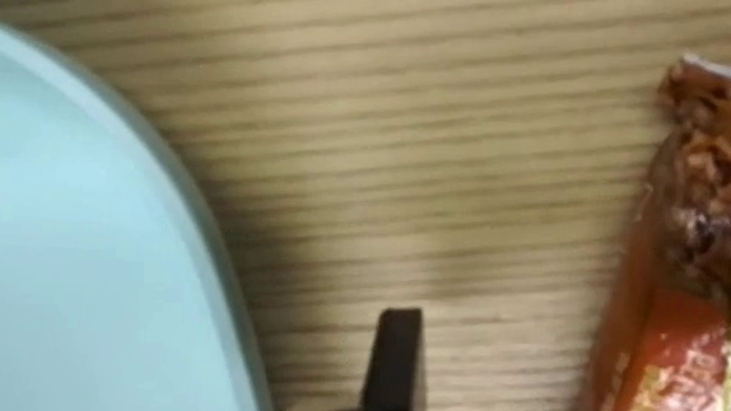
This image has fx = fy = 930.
(1) Which of these is closer to the viewer: the point at (206, 405) or the point at (559, 8)?
[A] the point at (559, 8)
[B] the point at (206, 405)
Solution: A
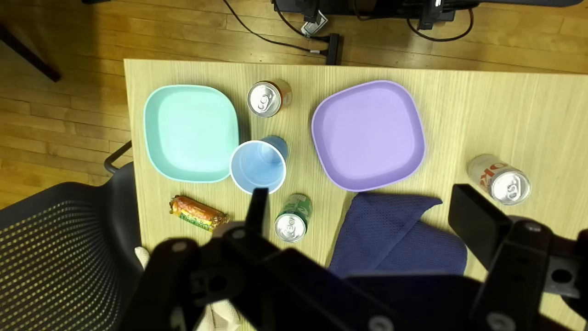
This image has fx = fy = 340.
(2) Which of these is closer to the viewer: the point at (529, 160) or the point at (91, 20)?
[A] the point at (529, 160)
[B] the point at (91, 20)
Solution: A
